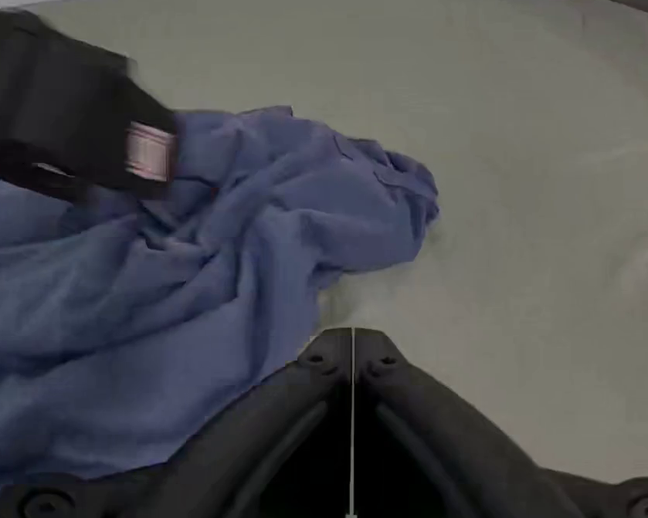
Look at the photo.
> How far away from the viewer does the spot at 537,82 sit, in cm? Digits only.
46.3
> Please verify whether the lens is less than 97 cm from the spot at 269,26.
Yes
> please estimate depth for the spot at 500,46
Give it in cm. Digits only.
53.7
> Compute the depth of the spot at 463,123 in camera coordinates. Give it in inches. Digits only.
15.7
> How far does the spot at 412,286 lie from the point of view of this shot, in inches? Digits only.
11.0
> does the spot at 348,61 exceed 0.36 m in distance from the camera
Yes
